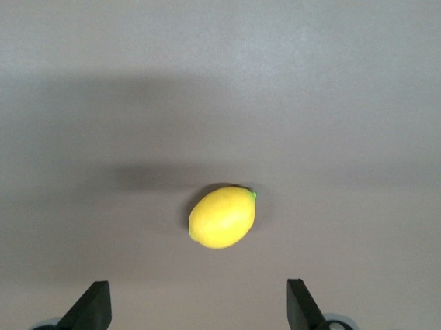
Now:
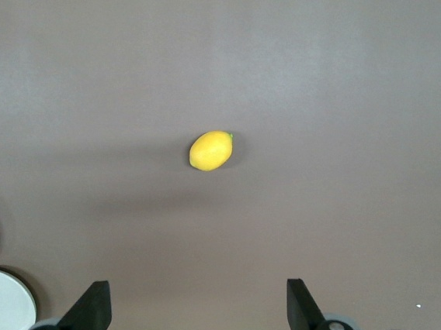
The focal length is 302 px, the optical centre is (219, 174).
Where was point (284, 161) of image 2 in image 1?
[325, 233]
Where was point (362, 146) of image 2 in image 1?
[438, 219]
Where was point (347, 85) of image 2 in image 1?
[436, 132]
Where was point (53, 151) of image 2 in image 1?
out of view
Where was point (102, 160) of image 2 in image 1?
[45, 220]
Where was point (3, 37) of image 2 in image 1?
out of view
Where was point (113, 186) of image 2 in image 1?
[64, 256]
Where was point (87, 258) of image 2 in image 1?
out of view
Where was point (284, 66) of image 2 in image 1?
[348, 95]
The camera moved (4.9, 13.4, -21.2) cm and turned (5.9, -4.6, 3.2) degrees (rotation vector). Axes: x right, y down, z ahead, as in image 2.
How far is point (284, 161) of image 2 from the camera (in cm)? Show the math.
Match in image 1: (325, 233)
Lens distortion: small
Corrected for the turn = (325, 233) rotated by (-5.9, 4.6, -3.2) degrees = (361, 261)
Parallax in y = 261 - 161 = 100 px
Pixels from centre = 261 - 174 = 87 px
Depth = (focal length * move down - pixels from centre * move ahead) / parallax = (302 * 13.4 - 87 * (-21.2)) / 100 = (4046.8 - (-1844.4)) / 100 = 5891.2 / 100 = 58.9 cm
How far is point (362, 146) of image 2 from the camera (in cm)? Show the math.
Match in image 1: (438, 219)
Lens distortion: small
Corrected for the turn = (438, 219) rotated by (-5.9, 4.6, -3.2) degrees = (486, 241)
Parallax in x = 486 - 362 = 124 px
Pixels from centre = 486 - 219 = 267 px
Depth = (focal length * move right - pixels from centre * move ahead) / parallax = (302 * 4.9 - 267 * (-21.2)) / 124 = (1479.8 - (-5660.4)) / 124 = 7140.2 / 124 = 57.6 cm
